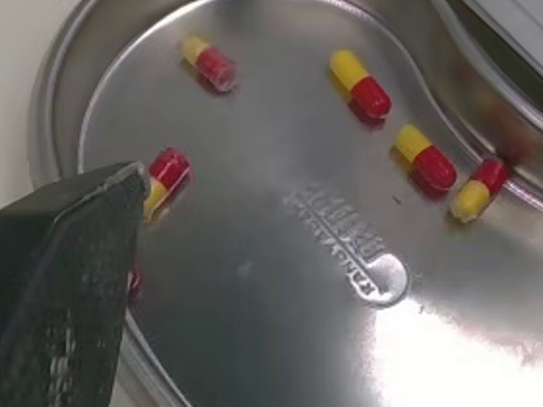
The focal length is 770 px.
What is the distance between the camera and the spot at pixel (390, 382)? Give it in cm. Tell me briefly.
The spot at pixel (390, 382) sits about 17.6 centimetres away.
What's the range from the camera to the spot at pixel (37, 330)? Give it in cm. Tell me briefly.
About 7.1 centimetres.
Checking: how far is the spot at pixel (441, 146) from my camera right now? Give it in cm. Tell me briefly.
Looks like 20.3 centimetres.
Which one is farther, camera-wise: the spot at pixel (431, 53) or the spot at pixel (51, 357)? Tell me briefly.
My answer is the spot at pixel (431, 53).
